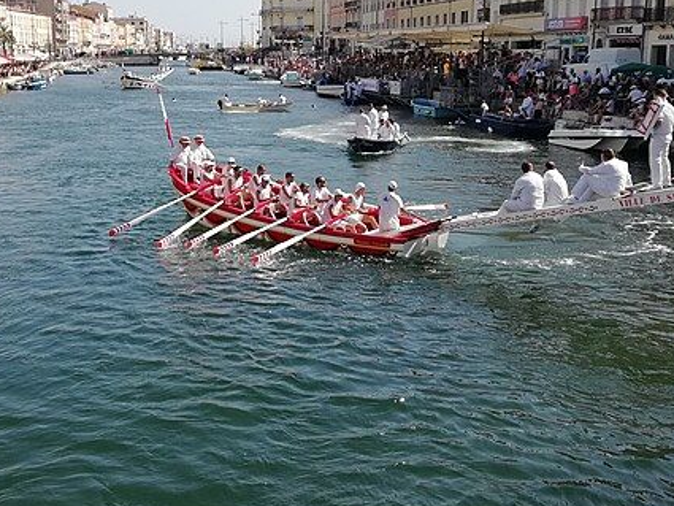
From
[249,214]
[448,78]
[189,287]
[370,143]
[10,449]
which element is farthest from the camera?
[448,78]

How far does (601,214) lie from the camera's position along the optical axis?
24.7 meters

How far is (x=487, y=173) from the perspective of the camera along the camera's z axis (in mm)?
33002

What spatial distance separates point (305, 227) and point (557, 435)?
31.4 ft

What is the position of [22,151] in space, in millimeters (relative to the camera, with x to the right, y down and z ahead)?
(-14889, -4805, 39711)

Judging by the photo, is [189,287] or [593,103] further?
[593,103]

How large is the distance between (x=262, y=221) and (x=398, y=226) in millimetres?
3269

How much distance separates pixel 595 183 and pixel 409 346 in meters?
6.13

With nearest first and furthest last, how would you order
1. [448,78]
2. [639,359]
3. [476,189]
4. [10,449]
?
1. [10,449]
2. [639,359]
3. [476,189]
4. [448,78]

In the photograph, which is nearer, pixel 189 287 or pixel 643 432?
pixel 643 432

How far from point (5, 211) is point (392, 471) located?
18458mm

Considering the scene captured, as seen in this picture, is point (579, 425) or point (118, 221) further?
point (118, 221)

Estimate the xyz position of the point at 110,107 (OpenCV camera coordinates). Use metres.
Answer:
(-19.00, -12.22, 70.60)

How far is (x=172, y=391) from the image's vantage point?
39.7 ft

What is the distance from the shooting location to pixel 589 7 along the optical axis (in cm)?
5359

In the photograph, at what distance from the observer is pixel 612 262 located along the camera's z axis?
64.9ft

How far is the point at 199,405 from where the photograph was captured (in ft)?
38.3

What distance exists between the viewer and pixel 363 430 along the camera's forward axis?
11.1 metres

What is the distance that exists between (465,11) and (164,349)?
221 ft

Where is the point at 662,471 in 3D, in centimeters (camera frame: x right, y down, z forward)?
(371, 251, 1046)

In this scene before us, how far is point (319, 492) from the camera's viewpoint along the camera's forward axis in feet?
31.7

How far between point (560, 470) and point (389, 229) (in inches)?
378

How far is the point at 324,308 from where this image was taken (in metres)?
15.9
